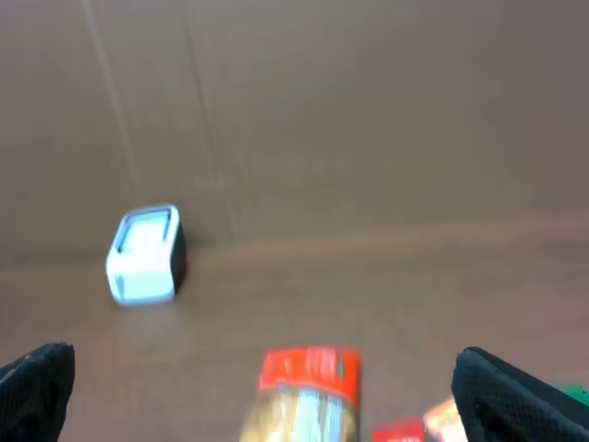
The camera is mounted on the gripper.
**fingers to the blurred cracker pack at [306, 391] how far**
Around 223 millimeters.

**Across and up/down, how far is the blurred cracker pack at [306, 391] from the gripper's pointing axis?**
Right: 30 millimeters; down: 167 millimeters.

